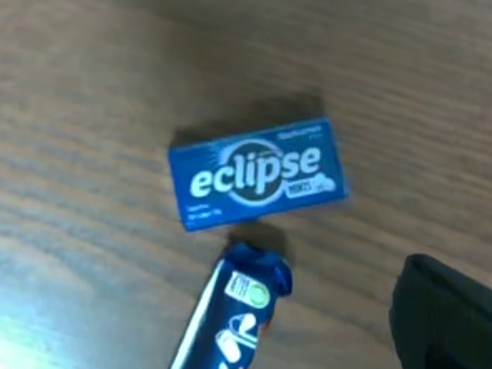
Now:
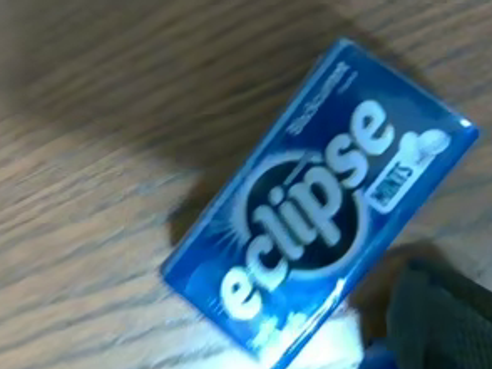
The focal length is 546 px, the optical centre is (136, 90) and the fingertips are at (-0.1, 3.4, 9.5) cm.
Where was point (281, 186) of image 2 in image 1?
[256, 154]
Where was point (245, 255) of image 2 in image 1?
[217, 169]
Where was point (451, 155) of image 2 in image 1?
[330, 195]
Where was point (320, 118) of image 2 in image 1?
[294, 140]
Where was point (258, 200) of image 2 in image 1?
[241, 151]
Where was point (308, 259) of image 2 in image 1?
[243, 191]
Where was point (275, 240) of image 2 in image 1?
[235, 173]
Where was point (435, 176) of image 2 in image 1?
[316, 200]
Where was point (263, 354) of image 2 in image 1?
[189, 217]
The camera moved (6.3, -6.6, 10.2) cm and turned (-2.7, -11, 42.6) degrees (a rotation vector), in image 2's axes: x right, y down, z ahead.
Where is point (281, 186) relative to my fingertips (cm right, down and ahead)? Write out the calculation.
Same point in image 1: (256, 154)
Lens distortion: small
Without the rotation = (256, 154) rotated by (2.7, 11, -42.6) degrees = (366, -10)
Disparity in y = -10 - 186 = -196 px
Pixels from centre = -10 - 90 = -100 px
Depth = (focal length · move down - pixels from centre · move ahead) / disparity = (546 · (-6.6) - (-100) · 10.2) / (-196) = (-3603.6 - (-1020)) / (-196) = -2583.6 / (-196) = 13.2 cm
Right of the camera = (x - centre x) · depth / focal length = (281 - 136) · 13.2 / 546 = 3.5 cm
Down from the camera = (y - centre y) · depth / focal length = (186 - 90) · 13.2 / 546 = 2.3 cm
Offset = (right, down, depth) - fingertips = (3.5, 2.3, 13.2) - (-0.1, 3.4, 9.5) = (3.6, -1.1, 3.7) cm
Between the fingers? no
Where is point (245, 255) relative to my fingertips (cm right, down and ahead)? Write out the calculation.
Same point in image 1: (217, 169)
Lens distortion: small
Without the rotation = (217, 169) rotated by (2.7, 11, -42.6) degrees = (344, 31)
Disparity in y = 31 - 255 = -224 px
Pixels from centre = 31 - 90 = -59 px
Depth = (focal length · move down - pixels from centre · move ahead) / disparity = (546 · (-6.6) - (-59) · 10.2) / (-224) = (-3603.6 - (-601.8)) / (-224) = -3001.8 / (-224) = 13.4 cm
Right of the camera = (x - centre x) · depth / focal length = (245 - 136) · 13.4 / 546 = 2.7 cm
Down from the camera = (y - centre y) · depth / focal length = (255 - 90) · 13.4 / 546 = 4.0 cm
Offset = (right, down, depth) - fingertips = (2.7, 4.0, 13.4) - (-0.1, 3.4, 9.5) = (2.8, 0.6, 3.9) cm
Between the fingers? no
